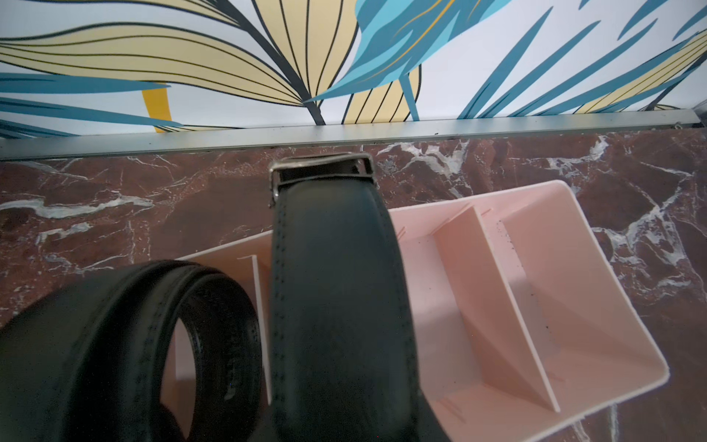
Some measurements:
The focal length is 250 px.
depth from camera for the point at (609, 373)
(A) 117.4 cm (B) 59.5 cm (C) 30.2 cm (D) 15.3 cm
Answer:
D
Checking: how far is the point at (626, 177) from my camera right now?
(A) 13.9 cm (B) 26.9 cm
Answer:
B
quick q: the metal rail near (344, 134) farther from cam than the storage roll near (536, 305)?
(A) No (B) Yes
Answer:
B
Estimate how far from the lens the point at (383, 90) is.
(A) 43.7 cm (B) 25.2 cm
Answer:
B
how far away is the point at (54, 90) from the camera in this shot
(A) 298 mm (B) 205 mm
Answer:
B
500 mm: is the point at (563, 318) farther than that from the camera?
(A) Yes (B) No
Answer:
B
